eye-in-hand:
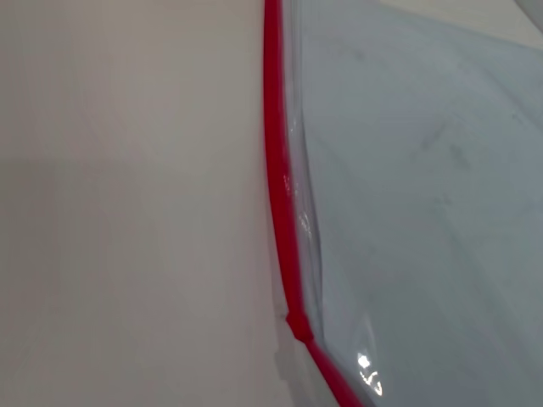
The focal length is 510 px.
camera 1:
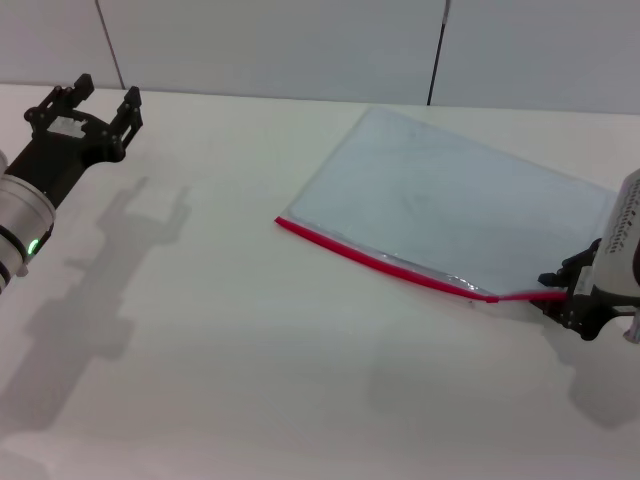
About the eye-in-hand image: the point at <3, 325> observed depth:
18.6 cm
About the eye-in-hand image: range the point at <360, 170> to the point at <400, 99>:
6.6 cm
